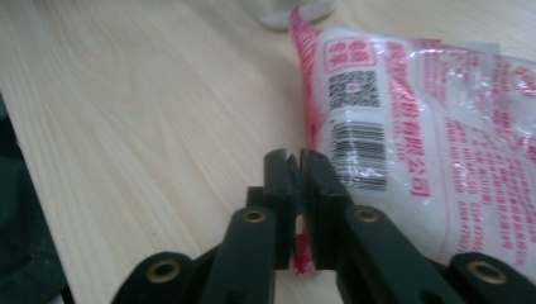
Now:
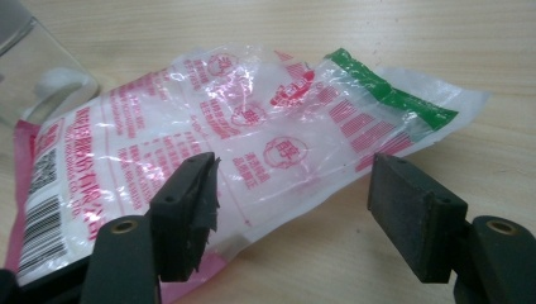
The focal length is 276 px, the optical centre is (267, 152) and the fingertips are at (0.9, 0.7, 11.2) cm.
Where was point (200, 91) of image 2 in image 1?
[497, 96]
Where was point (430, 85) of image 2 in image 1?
out of view
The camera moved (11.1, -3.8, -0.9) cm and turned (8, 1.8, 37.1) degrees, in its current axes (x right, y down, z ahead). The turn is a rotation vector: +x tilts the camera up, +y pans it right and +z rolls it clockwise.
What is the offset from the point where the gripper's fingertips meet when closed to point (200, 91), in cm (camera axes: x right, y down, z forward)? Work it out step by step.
In image 1: (497, 96)
Lens distortion: small
Without the rotation = (497, 96) rotated by (-8, -1.8, -37.1) degrees = (410, 19)
Shift in x = 410 - 200 = 210 px
Pixels from centre = 410 - 267 = 143 px
Depth = (focal length * move right - pixels from centre * move ahead) / shift = (276 * 11.1 - 143 * (-0.9)) / 210 = (3063.6 - (-128.7)) / 210 = 3192.3 / 210 = 15.2 cm
Right of the camera = (x - centre x) * depth / focal length = (200 - 267) * 15.2 / 276 = -3.7 cm
Down from the camera = (y - centre y) * depth / focal length = (91 - 152) * 15.2 / 276 = -3.4 cm
From the fingertips = (right, down, depth) - fingertips = (-3.7, -3.4, 15.2) - (0.9, 0.7, 11.2) = (-4.6, -4.1, 4.0) cm
Between the fingers? no
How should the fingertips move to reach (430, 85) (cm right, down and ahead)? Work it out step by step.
In image 1: out of view, so can't triangulate
Estimated depth: about 12.1 cm
Right of the camera = (x - centre x) * depth / focal length = (430 - 267) * 12.1 / 276 = 7.1 cm
Down from the camera = (y - centre y) * depth / focal length = (85 - 152) * 12.1 / 276 = -2.9 cm
From the fingertips = (right, down, depth) - fingertips = (7.1, -2.9, 12.1) - (0.9, 0.7, 11.2) = (6.2, -3.6, 0.9) cm
Between the fingers? no
